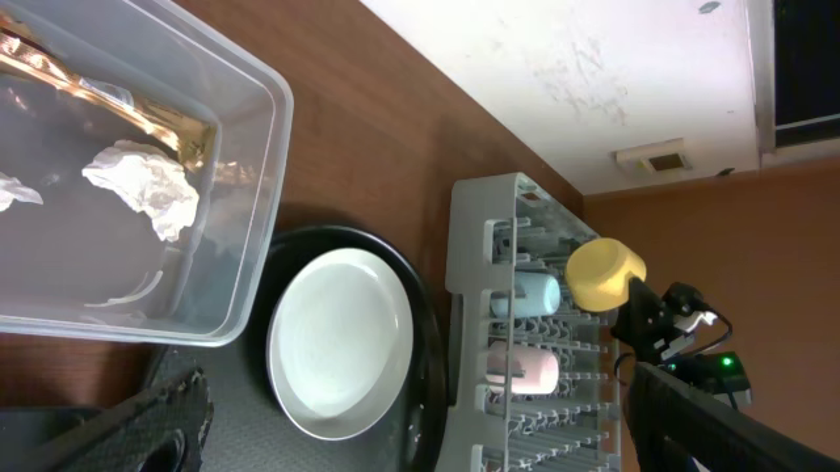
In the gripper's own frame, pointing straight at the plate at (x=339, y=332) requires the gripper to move down.
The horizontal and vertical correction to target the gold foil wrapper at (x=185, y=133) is 17 centimetres to the left and 0 centimetres up.
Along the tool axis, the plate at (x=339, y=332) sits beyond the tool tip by 28 centimetres.
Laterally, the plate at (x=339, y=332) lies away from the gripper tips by 9 centimetres to the left.
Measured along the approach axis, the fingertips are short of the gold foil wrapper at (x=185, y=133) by 24 centimetres.
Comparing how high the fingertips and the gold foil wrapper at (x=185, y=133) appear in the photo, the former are lower.
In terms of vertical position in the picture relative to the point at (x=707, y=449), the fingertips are further up.
